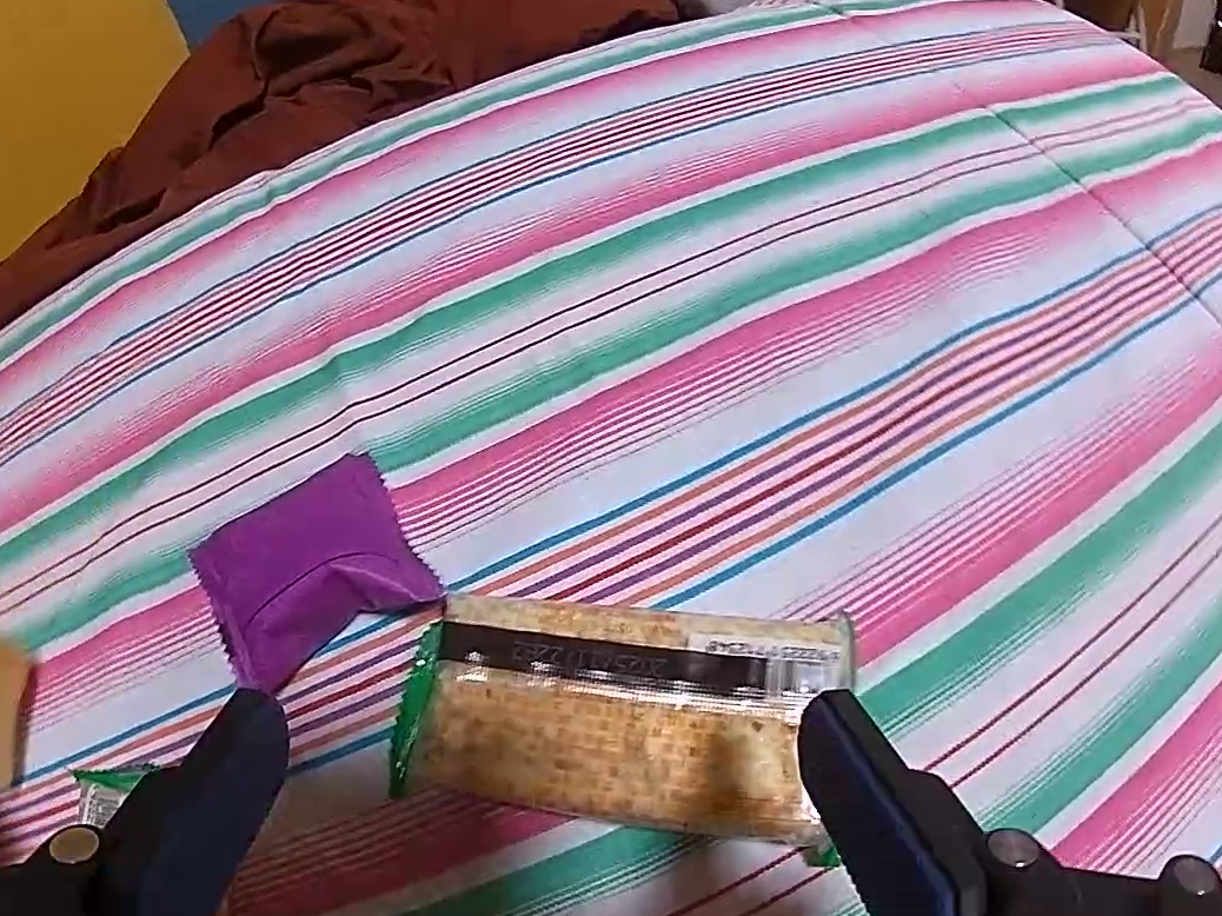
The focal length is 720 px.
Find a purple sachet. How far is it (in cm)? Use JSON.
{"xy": [310, 575], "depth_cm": 17.8}
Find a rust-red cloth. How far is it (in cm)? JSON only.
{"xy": [345, 58], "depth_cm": 45.3}
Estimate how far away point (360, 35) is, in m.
0.449
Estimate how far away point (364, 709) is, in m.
0.186
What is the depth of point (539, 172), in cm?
28.9
